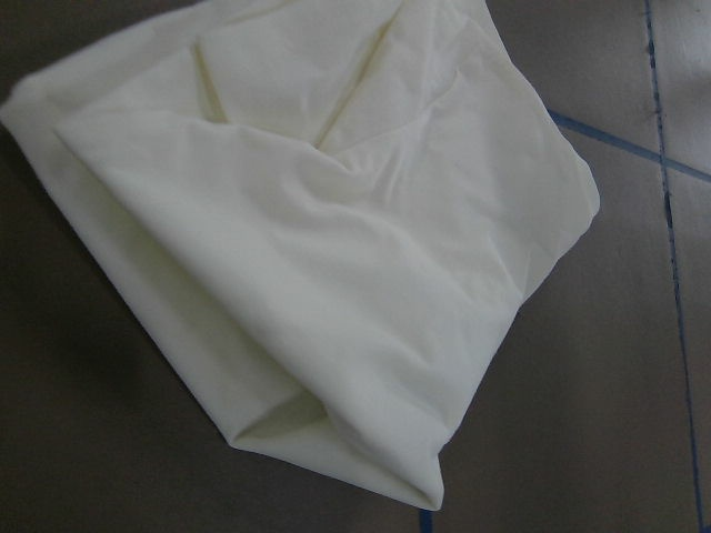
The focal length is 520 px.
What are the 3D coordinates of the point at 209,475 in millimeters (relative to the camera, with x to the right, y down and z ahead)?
(-65, 92, 229)

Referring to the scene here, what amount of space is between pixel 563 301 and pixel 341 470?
0.248 m

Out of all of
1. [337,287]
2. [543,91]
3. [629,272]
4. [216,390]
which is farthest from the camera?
[629,272]

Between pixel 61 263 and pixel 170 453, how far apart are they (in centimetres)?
9.1

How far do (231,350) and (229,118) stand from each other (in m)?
0.106

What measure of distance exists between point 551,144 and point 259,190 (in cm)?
23.4

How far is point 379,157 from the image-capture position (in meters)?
0.284

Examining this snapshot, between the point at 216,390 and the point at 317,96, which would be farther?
the point at 317,96

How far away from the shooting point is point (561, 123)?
1.452ft

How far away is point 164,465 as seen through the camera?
21.9 cm

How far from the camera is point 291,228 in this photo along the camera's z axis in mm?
243

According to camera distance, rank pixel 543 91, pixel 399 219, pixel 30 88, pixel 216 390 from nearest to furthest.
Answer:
pixel 30 88 < pixel 216 390 < pixel 399 219 < pixel 543 91

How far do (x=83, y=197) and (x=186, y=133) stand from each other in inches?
1.88

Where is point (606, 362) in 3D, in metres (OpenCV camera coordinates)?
(0.216, 0.081, 0.447)

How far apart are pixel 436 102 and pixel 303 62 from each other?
0.320 feet

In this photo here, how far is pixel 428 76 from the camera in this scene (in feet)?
1.023

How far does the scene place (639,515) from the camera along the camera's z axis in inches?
17.88

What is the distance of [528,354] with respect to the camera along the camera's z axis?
1.249ft

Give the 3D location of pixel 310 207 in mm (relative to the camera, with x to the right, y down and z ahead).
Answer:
(-22, -30, 251)

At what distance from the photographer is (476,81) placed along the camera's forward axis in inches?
13.61

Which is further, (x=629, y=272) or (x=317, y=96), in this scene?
(x=629, y=272)

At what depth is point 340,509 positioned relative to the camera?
268 millimetres
